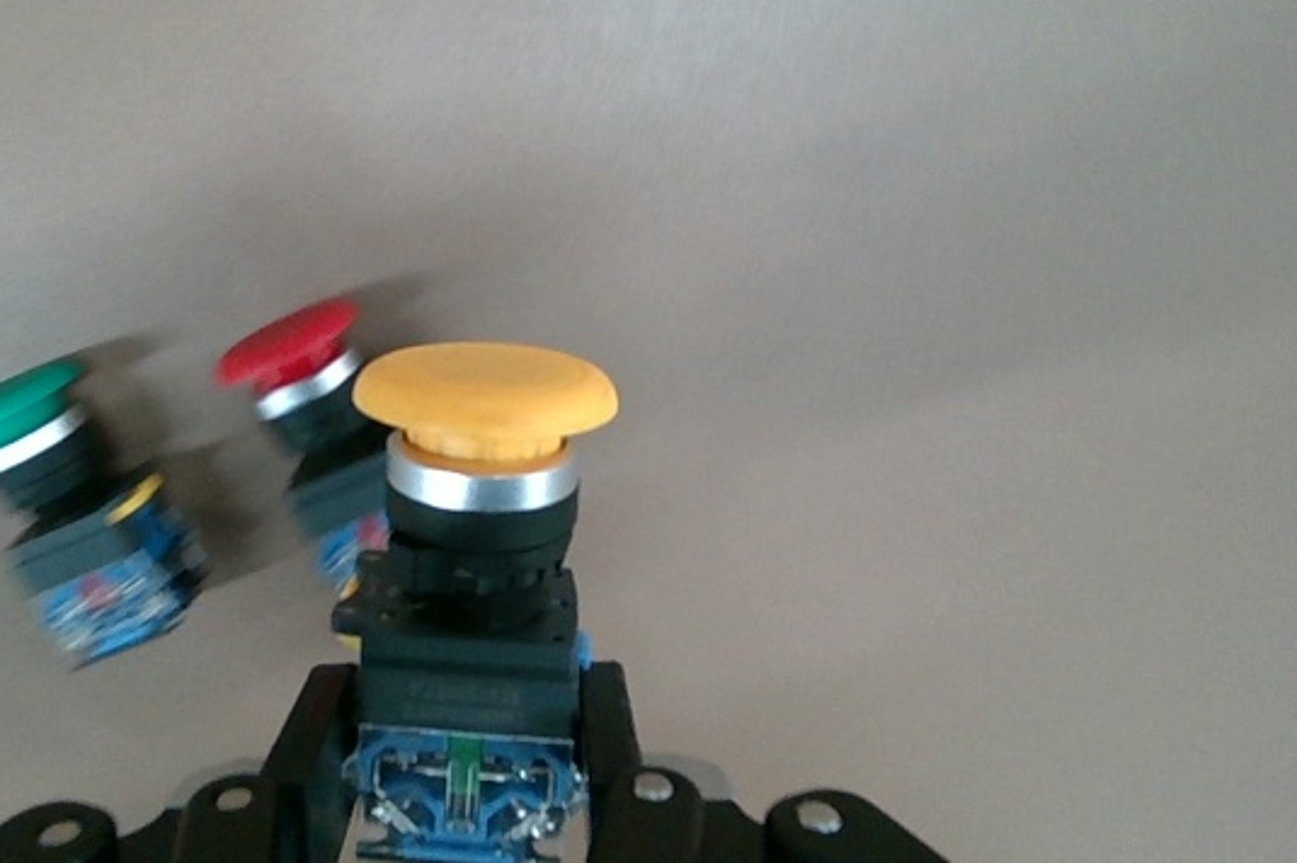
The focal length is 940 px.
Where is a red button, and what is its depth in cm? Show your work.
Location: (292, 347)
Opposite edges: (219, 382), (351, 322)
Apparent size = sqrt((351 - 219)**2 + (382 - 322)**2) = 145 px
True size ~ 3.7 cm
Depth = focal length * true size / apparent size = 940 * 3.7 / 145 = 24.0 cm
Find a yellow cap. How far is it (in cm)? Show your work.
Location: (464, 401)
Opposite edges: (357, 403), (616, 403)
Apparent size = 616 - 357 = 259 px
True size ~ 4.2 cm
Depth = focal length * true size / apparent size = 940 * 4.2 / 259 = 15.2 cm
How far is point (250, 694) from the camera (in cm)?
29.4
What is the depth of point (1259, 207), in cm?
25.8
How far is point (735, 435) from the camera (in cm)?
27.3
